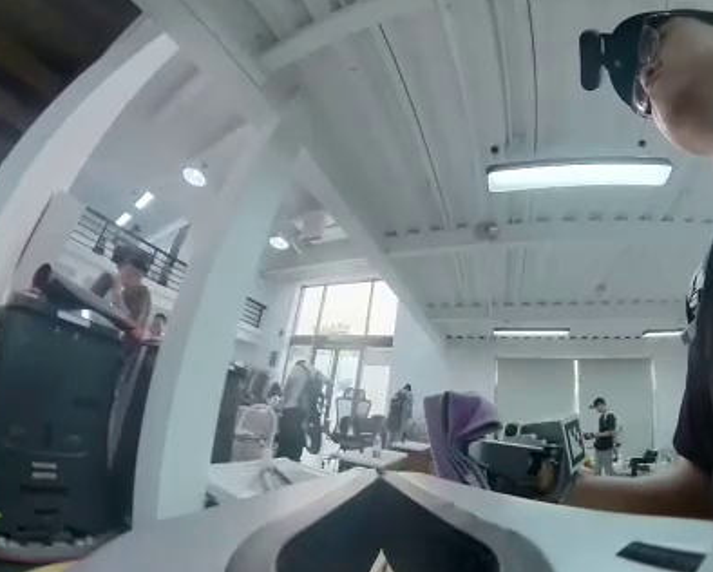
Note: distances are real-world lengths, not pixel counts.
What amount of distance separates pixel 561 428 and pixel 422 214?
89.06 inches

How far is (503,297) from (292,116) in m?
3.207

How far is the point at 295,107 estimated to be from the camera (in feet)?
4.924

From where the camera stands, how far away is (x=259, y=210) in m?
1.253

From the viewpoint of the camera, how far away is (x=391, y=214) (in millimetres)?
2401

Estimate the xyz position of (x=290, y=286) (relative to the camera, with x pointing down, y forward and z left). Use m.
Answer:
(0.003, 5.244, 1.267)

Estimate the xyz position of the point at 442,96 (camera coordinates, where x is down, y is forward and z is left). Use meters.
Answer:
(-1.096, 1.399, -0.461)

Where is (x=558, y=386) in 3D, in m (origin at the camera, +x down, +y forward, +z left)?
(1.574, 3.609, -3.330)

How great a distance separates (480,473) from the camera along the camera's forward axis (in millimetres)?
198

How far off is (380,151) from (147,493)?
2205 mm

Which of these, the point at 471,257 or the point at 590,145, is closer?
the point at 590,145

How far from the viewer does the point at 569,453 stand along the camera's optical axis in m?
0.207

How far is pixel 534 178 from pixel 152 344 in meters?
2.243

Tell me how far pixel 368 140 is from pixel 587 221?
189.5cm

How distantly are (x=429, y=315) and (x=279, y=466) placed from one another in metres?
3.036

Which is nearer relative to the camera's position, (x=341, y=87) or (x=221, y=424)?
(x=221, y=424)

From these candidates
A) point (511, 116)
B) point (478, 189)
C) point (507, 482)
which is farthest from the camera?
point (478, 189)

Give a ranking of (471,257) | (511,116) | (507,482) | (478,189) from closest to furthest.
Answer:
(507,482) < (511,116) < (478,189) < (471,257)

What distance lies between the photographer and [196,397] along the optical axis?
0.880m

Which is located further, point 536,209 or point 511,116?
point 536,209

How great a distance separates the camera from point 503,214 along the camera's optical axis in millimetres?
2098

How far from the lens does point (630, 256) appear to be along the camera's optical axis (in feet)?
6.590

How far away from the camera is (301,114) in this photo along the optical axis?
153.9 cm
